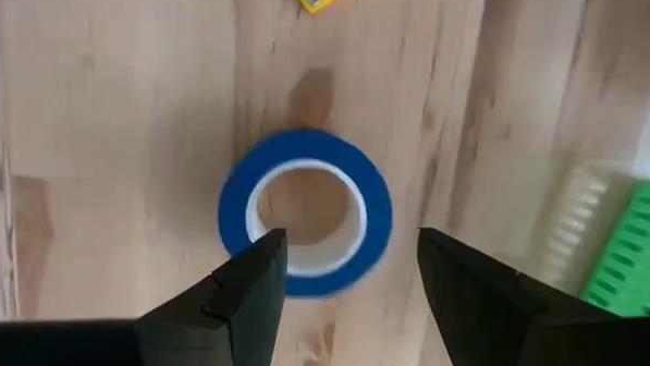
**Camera distance of point x=281, y=101? Give it in meters. Just the number.**
0.144

**Now find how far point x=281, y=101 is from point x=231, y=70. Give it in meters. Just the number.**
0.023

**Camera-to-point x=306, y=354 range? Give it in meters. Just the number.**
0.178

